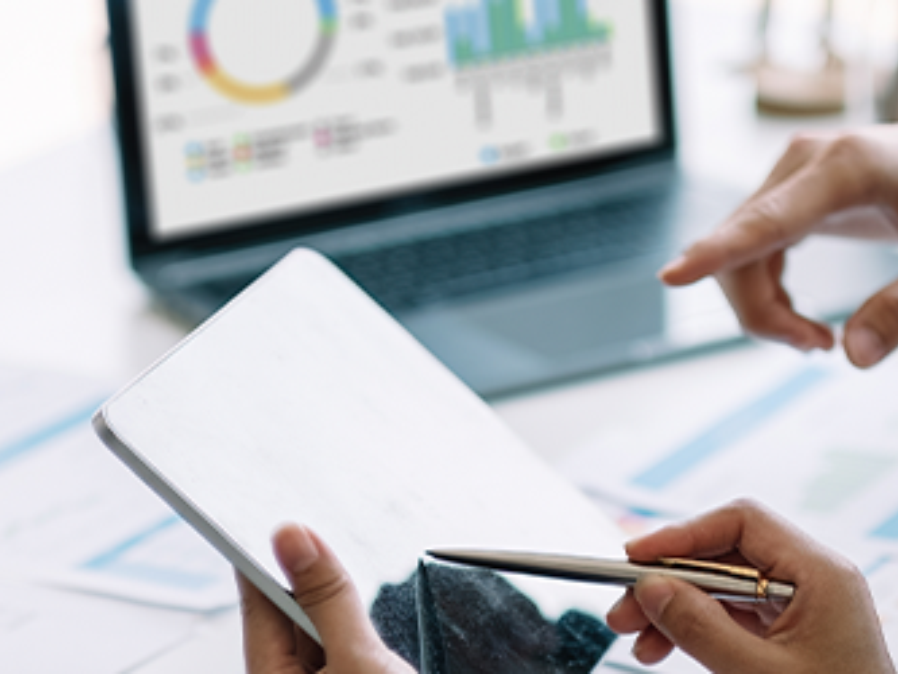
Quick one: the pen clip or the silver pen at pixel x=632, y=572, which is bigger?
The silver pen

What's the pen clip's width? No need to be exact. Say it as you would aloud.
Four millimetres

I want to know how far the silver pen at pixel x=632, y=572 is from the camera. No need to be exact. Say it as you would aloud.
Nine hundred seven millimetres

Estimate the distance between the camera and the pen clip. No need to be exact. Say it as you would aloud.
Nine hundred nine millimetres

